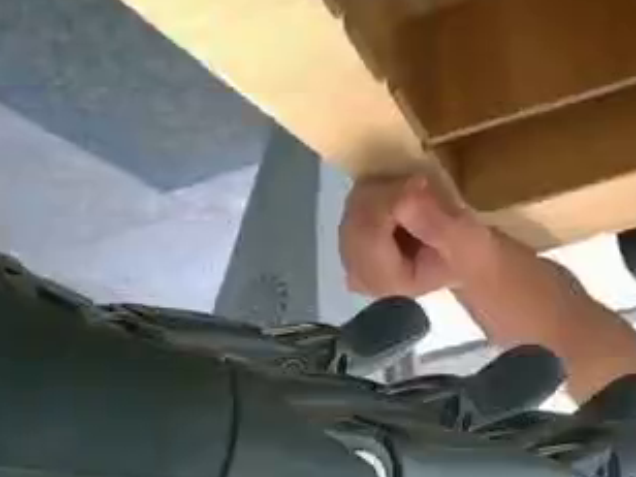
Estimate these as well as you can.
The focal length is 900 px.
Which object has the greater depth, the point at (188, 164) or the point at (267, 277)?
point at (188, 164)
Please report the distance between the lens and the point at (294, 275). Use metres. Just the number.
1.48
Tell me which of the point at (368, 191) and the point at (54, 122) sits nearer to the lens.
point at (368, 191)
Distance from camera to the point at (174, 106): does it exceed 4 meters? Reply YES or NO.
NO
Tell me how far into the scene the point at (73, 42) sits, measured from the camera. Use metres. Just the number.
1.69
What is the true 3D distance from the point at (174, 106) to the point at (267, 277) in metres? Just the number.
0.55
